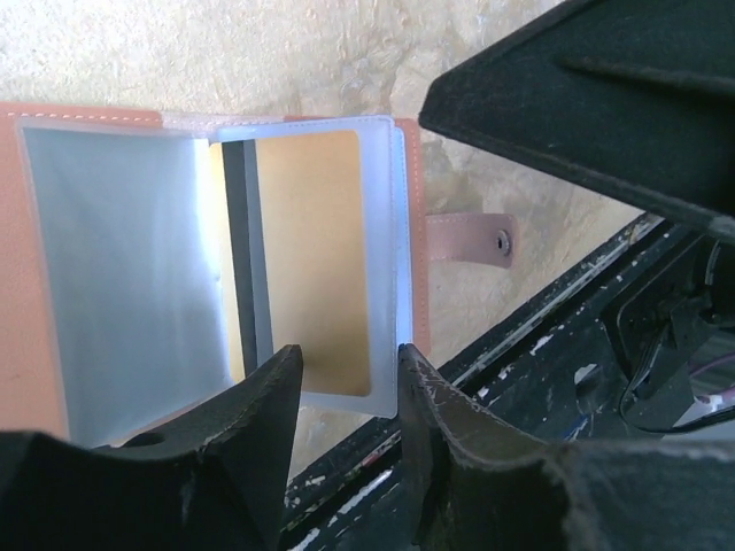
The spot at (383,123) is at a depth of 0.128 m.
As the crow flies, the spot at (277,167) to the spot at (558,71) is 0.082 m.
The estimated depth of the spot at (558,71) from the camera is 0.099 m.
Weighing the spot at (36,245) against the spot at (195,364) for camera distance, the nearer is the spot at (36,245).
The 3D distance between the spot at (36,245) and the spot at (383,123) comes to 0.111 m.
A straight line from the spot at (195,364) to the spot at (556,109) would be 0.138 m long.
